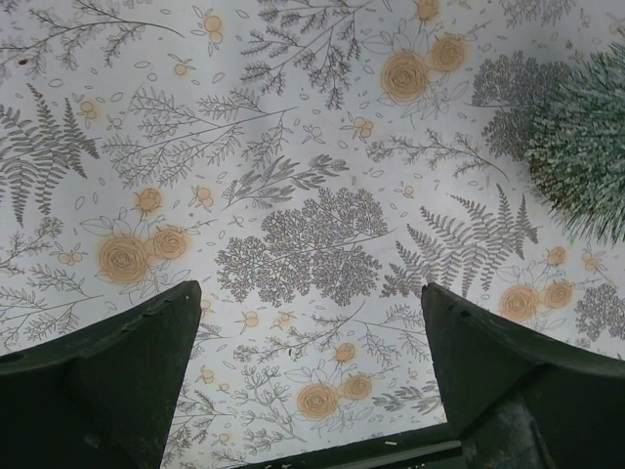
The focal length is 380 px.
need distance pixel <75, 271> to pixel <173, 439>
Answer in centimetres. around 18.3 centimetres
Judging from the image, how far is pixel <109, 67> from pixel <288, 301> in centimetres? around 23.7 centimetres
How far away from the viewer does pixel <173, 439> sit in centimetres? around 36.1 centimetres
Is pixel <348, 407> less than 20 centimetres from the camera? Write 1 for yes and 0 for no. 0
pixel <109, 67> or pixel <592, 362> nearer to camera pixel <592, 362>
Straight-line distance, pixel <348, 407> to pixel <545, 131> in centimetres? around 31.0 centimetres
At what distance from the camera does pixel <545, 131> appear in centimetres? around 32.4 centimetres
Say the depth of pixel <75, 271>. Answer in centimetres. around 32.0 centimetres
